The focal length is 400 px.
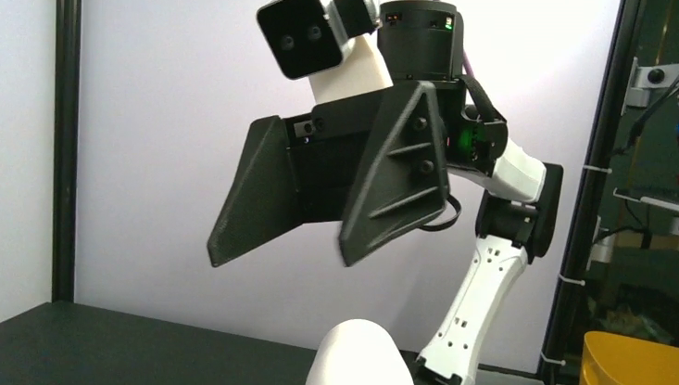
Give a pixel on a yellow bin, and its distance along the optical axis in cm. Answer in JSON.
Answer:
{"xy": [666, 383], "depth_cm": 67.4}

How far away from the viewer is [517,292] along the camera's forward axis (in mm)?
746

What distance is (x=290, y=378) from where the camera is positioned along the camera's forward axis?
676 mm

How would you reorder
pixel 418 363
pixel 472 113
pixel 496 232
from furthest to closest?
pixel 496 232 → pixel 418 363 → pixel 472 113

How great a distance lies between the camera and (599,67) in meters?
0.670

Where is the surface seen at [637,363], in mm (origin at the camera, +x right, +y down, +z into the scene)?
(536, 306, 687)

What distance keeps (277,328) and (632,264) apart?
2.751 metres

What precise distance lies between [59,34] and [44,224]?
1.197 ft

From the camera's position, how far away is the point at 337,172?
23.5 cm

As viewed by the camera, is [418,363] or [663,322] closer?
[418,363]

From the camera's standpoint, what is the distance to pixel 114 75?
0.803 meters

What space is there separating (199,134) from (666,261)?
3051 millimetres

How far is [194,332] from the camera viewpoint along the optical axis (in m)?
0.785

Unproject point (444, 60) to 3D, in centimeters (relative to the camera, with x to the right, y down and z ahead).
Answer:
(7.6, -9.5, 29.1)

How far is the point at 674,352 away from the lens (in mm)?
675

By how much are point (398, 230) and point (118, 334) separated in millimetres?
750

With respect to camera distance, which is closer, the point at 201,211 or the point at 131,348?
the point at 131,348

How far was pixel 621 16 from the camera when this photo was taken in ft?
2.123
